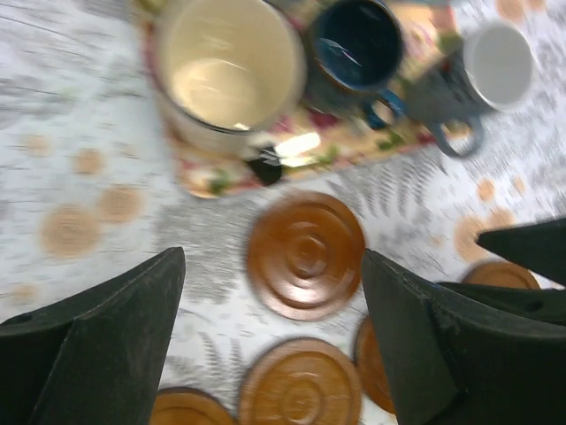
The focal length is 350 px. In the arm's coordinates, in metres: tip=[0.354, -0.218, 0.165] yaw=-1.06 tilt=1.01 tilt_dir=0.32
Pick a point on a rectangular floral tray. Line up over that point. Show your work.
Rectangular floral tray: at (207, 174)
Where the gripper would land: (224, 255)
Offset right in the picture ≈ -0.017 m
Offset up in the picture ≈ 0.064 m
Picture right, in the arm's axes = (cos(yaw), sin(yaw)) = (cos(-1.06), sin(-1.06)) = (0.489, -0.872)
Picture up, in the arm's axes = (-sin(yaw), cos(yaw)) = (0.872, 0.489)
Move = offset right × picture right + offset up × picture up = -0.017 × (0.489, -0.872) + 0.064 × (0.872, 0.489) = (0.047, 0.046) m
Goal = tip + move = (0.354, -0.218) + (0.047, 0.046) = (0.401, -0.172) m
Length of the move = √(0.047² + 0.046²) = 0.066 m
Lined up to begin with (within 0.02 m)? 0.066 ≥ 0.02, so no
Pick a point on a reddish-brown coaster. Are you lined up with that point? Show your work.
Reddish-brown coaster: at (307, 243)
Where the gripper would land: (224, 255)
Offset right in the picture ≈ 0.070 m
Offset up in the picture ≈ 0.010 m
Picture right, in the arm's axes = (cos(yaw), sin(yaw)) = (cos(-1.06), sin(-1.06)) = (0.489, -0.872)
Picture up, in the arm's axes = (-sin(yaw), cos(yaw)) = (0.872, 0.489)
Move = offset right × picture right + offset up × picture up = 0.070 × (0.489, -0.872) + 0.010 × (0.872, 0.489) = (0.043, -0.056) m
Goal = tip + move = (0.354, -0.218) + (0.043, -0.056) = (0.397, -0.274) m
Length of the move = √(0.043² + (-0.056)²) = 0.071 m
Lined up (within 0.02 m)? 0.071 ≥ 0.02, so no
